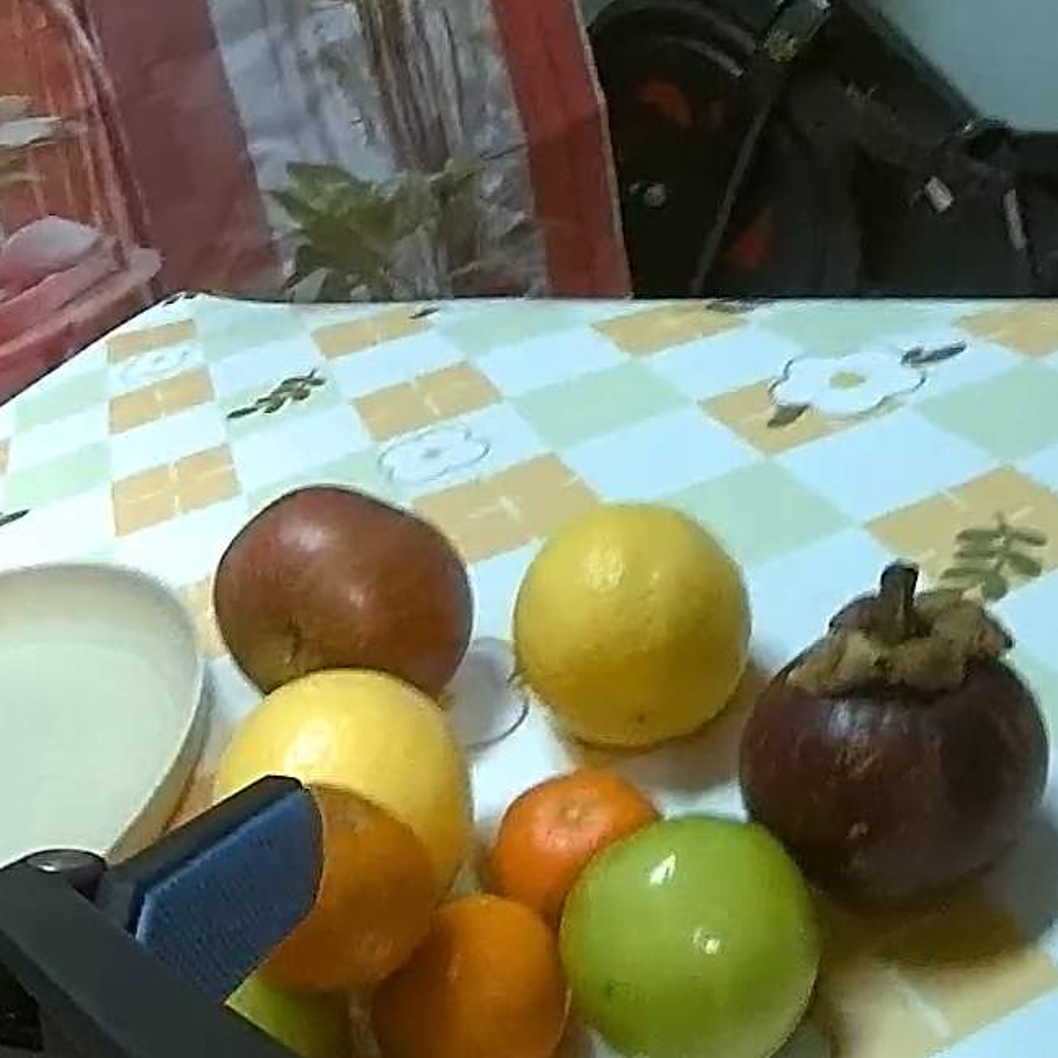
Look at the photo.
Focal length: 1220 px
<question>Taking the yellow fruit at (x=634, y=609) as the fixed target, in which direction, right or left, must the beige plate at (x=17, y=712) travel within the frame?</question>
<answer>right</answer>
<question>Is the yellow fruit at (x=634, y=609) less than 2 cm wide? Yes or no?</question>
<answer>No.</answer>
